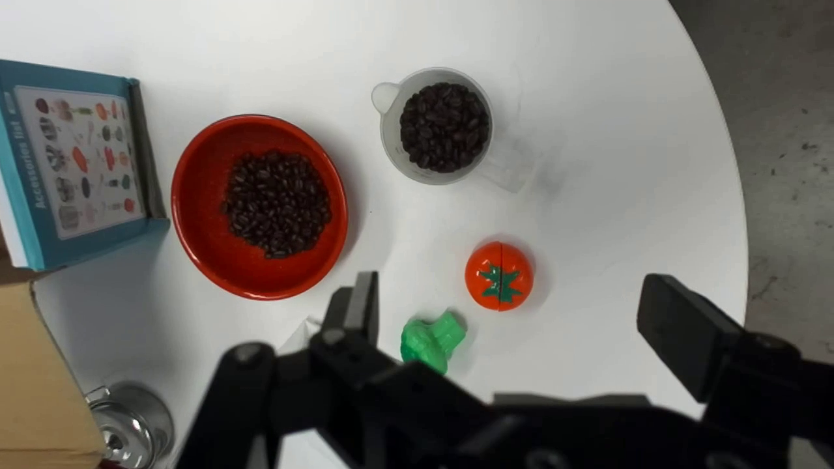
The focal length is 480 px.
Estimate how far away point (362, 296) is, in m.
0.14
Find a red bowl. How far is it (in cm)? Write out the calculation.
Position in the image: (261, 207)
Edges: (259, 115), (259, 299)
Span in pixels = 299 - 115 = 184 px
Real span ~ 16.1 cm
Depth = focal length * real span / span in pixels = 480 * 16.1 / 184 = 42.0 cm
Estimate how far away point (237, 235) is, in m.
0.47
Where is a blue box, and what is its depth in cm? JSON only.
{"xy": [84, 162], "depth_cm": 39.2}
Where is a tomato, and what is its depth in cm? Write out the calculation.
Position in the image: (485, 286)
Edges: (465, 269), (533, 283)
Span in pixels = sqrt((533 - 465)**2 + (283 - 269)**2) = 69 px
Real span ~ 5.8 cm
Depth = focal length * real span / span in pixels = 480 * 5.8 / 69 = 40.3 cm
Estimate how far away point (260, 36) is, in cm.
43.7
